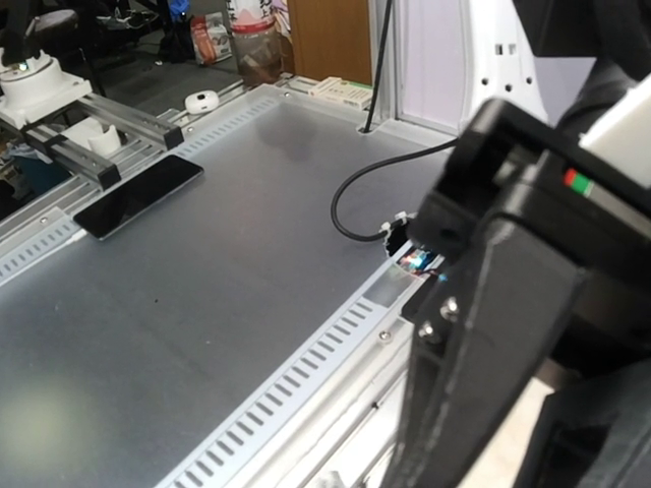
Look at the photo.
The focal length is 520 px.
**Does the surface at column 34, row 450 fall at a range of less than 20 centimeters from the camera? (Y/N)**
N.

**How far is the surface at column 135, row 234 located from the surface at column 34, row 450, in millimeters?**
It comes to 263 millimeters.

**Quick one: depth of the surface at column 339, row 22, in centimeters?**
Approximately 145 centimeters.

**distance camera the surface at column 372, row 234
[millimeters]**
The depth is 525 millimeters.

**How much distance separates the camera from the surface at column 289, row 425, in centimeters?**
It's 38 centimeters away.

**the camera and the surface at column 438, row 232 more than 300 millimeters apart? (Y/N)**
N.

